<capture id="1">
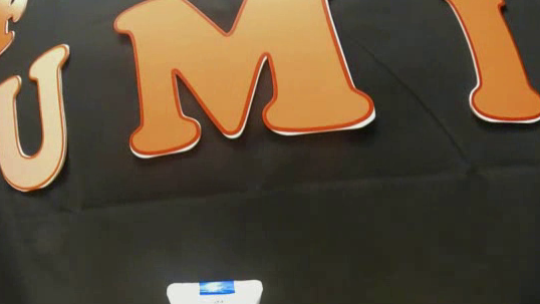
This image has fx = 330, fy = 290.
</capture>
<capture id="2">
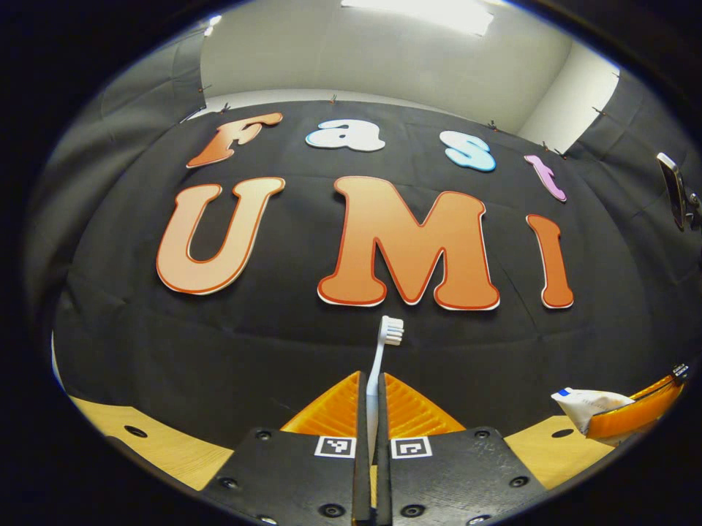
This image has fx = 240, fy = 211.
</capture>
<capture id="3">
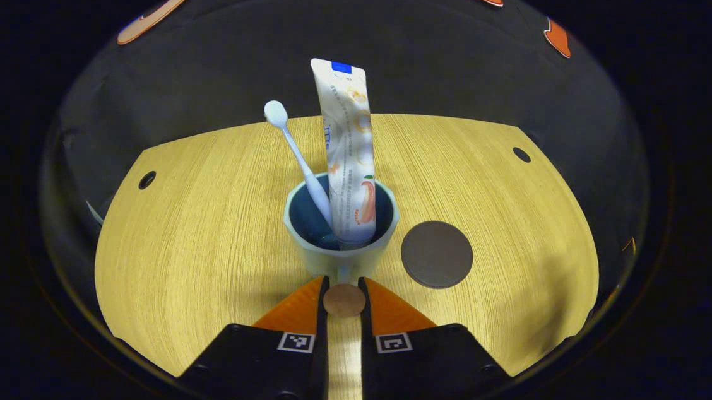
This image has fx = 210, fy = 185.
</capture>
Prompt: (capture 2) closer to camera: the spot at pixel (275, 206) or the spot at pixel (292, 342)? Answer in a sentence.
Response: The spot at pixel (292, 342) is closer.

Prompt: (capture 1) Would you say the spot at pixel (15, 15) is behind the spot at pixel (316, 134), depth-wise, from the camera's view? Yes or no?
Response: Yes

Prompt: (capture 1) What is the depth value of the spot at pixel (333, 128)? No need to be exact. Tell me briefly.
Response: Maybe 42cm.

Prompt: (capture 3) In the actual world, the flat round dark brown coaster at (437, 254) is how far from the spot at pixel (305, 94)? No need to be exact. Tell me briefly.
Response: Estimated: 40cm.

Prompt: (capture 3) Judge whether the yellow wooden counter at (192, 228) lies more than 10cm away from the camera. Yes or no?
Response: Yes

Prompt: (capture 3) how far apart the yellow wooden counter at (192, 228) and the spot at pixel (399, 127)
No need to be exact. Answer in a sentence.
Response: That's roughly 45cm.

